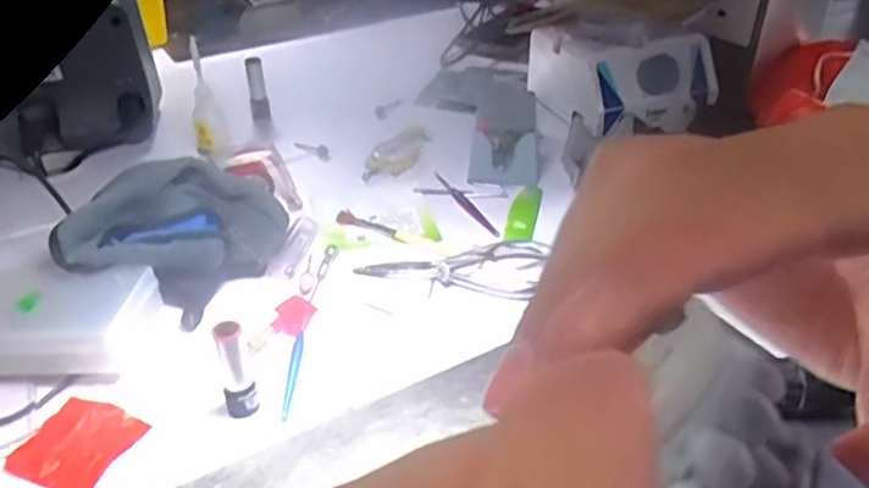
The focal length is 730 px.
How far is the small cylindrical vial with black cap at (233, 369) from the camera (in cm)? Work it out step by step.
Edges: (225, 320), (246, 417)
Actual span: about 5.4 cm
Span in the image = sqrt((246 - 225)^2 + (417 - 320)^2) = 99 px
Depth = focal length * actual span / span in the image = 730 * 5.4 / 99 = 39.8 cm
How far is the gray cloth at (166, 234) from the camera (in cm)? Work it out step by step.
Edges: (99, 189), (262, 272)
Actual span: about 12.3 cm
Span in the image = sqrt((262 - 99)^2 + (272 - 189)^2) = 183 px
Depth = focal length * actual span / span in the image = 730 * 12.3 / 183 = 49.1 cm
